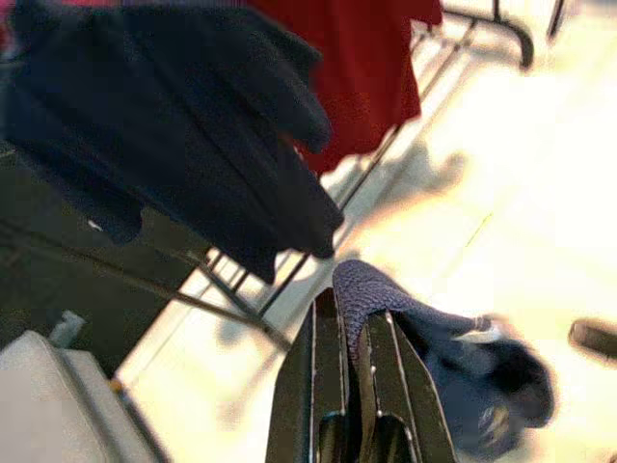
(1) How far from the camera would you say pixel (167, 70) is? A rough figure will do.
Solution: roughly 40 cm
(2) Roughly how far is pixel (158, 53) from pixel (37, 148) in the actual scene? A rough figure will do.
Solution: roughly 20 cm
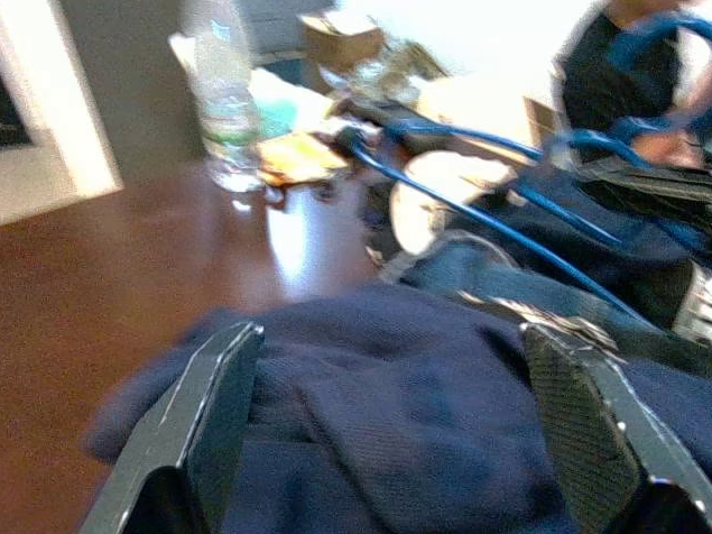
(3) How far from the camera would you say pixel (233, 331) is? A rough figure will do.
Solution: roughly 10 cm
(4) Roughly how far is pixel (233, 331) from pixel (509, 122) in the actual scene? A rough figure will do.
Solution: roughly 97 cm
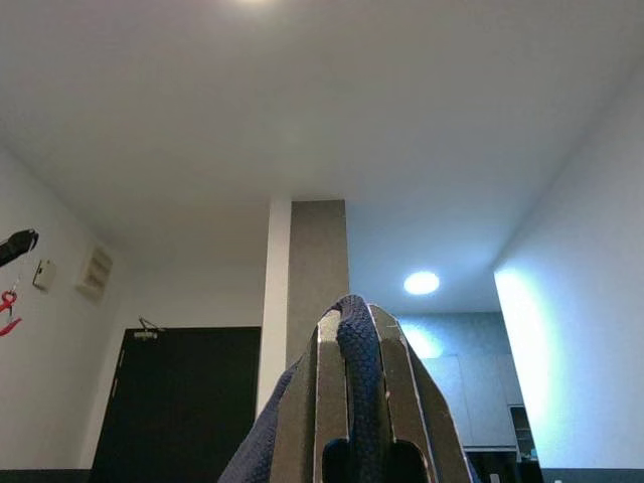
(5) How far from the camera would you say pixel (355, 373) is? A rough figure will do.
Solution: roughly 8 cm
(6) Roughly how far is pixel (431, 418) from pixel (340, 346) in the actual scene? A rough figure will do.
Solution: roughly 2 cm
